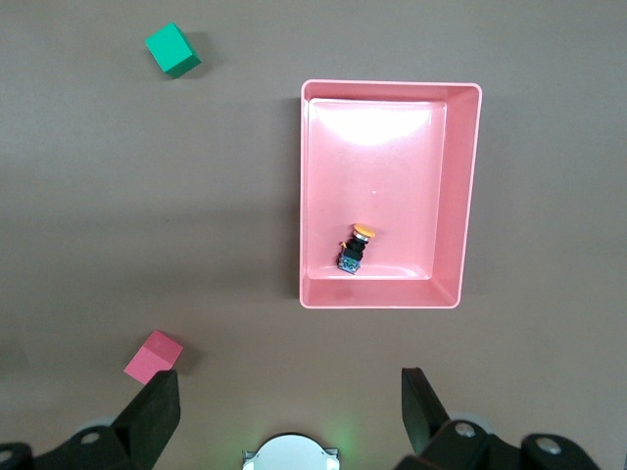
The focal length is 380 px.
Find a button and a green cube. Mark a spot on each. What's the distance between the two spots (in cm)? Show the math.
Button: at (355, 248), depth: about 62.0 cm
Green cube: at (172, 49), depth: about 52.1 cm
Offset in the image plane: about 38.3 cm
Depth offset = 62.0 - 52.1 = 9.9 cm
Total distance = sqrt(offset in the image plane^2 + depth offset^2) = sqrt(38.3^2 + 9.9^2) = 39.6 cm
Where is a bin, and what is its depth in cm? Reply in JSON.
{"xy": [393, 91], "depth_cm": 54.1}
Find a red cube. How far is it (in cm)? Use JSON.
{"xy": [154, 357], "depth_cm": 62.4}
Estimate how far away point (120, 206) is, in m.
0.62
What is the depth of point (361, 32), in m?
0.57
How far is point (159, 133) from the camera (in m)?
0.60
